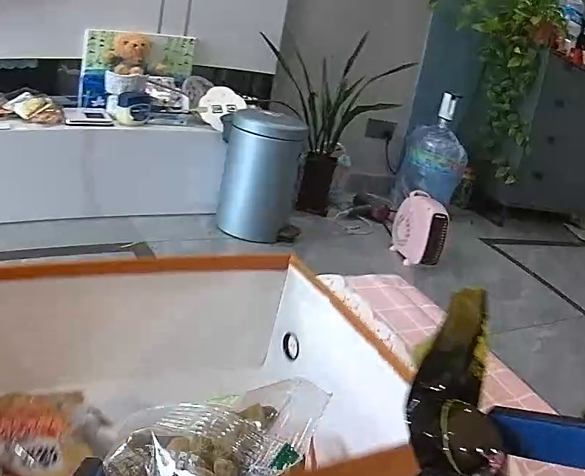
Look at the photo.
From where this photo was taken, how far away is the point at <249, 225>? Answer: 1.8 m
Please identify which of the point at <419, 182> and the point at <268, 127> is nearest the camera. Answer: The point at <268, 127>
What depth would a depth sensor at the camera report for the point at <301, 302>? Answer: 0.4 m
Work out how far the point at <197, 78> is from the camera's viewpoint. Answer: 1.9 m
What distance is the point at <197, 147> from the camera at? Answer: 1.8 m
